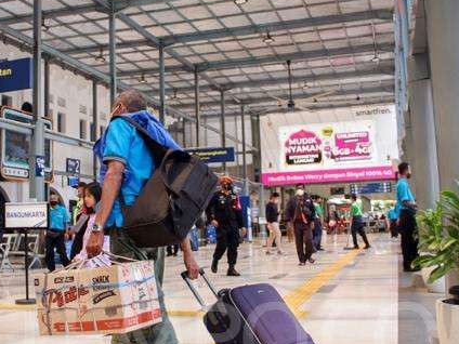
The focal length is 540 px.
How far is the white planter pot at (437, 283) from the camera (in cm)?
600.0
